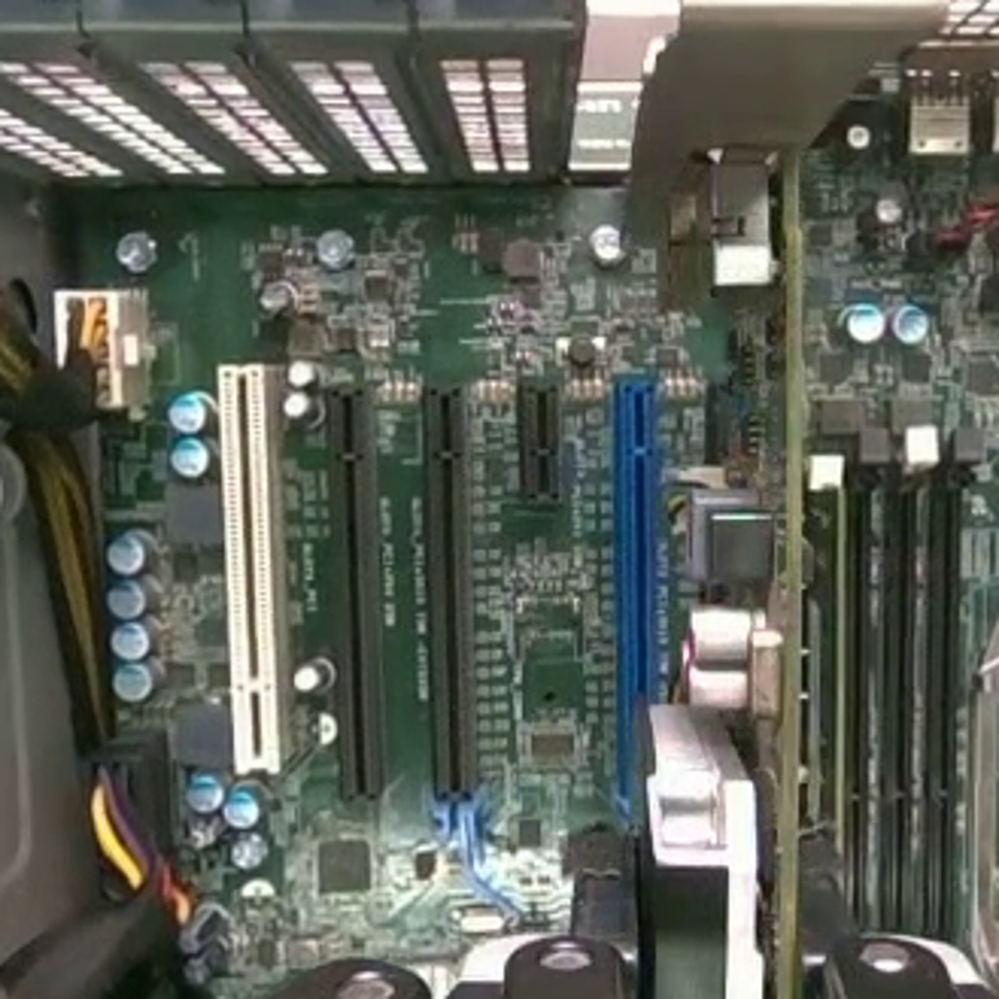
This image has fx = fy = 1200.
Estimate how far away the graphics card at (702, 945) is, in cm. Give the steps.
Actual size ≈ 1.2 cm
Opposite edges: (642, 945), (757, 945)
Size in the image = 757 - 642 = 115 px
Depth = focal length × actual size / size in the image = 1200 × 1.2 / 115 = 12.5 cm
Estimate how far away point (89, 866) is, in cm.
25.9
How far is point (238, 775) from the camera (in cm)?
26.4
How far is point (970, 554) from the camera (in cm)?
27.0
